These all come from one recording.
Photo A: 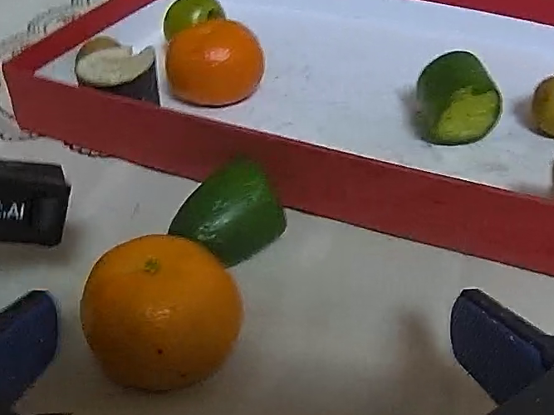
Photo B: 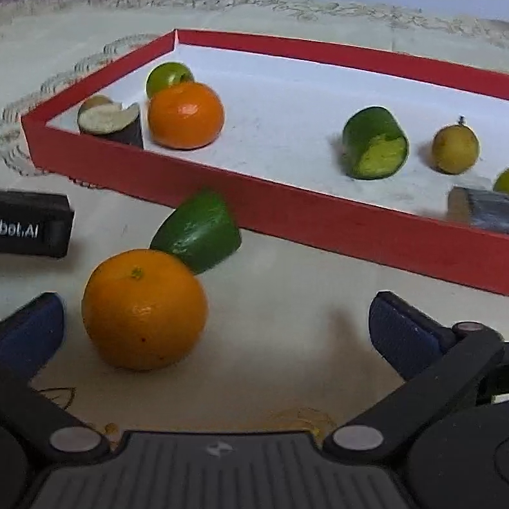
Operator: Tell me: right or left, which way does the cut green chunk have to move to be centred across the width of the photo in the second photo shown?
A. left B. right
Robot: A
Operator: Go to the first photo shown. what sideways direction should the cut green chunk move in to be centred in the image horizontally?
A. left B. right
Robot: A
